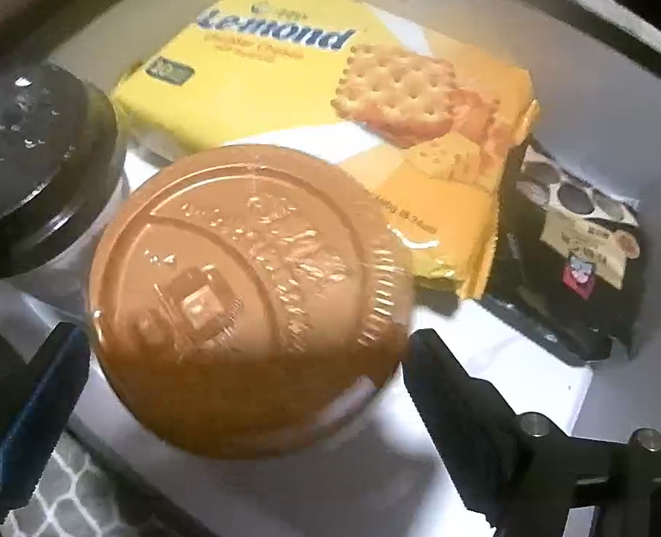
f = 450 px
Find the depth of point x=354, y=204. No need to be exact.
~108mm.

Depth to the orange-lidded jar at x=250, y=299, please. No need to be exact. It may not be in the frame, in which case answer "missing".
~97mm.

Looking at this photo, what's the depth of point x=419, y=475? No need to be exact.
~209mm.

